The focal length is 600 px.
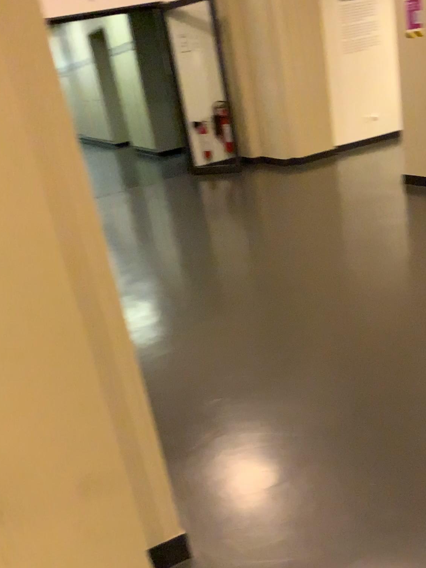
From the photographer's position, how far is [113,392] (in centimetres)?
161

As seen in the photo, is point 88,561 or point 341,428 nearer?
point 88,561

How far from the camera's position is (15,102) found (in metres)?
1.23

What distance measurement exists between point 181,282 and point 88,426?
287cm

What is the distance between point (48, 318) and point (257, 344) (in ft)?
6.35

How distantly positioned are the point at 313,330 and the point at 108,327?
185 cm

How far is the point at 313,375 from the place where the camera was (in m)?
2.76

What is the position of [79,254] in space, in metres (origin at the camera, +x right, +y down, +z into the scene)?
(-0.32, -0.07, 1.46)

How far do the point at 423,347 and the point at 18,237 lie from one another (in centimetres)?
212

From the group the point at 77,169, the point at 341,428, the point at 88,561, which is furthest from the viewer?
the point at 341,428

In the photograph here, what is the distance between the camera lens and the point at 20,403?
4.52 feet

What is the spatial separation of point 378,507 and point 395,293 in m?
1.79

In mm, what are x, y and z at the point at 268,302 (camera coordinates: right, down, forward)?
(344, 113, 3694)

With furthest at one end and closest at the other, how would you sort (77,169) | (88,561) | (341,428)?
(341,428) → (88,561) → (77,169)

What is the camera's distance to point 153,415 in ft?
8.82

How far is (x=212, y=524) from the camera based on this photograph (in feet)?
6.43

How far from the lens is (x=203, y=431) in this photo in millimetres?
2490

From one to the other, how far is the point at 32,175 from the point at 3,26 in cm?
30

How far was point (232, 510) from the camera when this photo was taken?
200 centimetres

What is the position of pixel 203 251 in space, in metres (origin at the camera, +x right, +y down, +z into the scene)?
(-0.07, -0.26, 4.90)

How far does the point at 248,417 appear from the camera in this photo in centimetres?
253
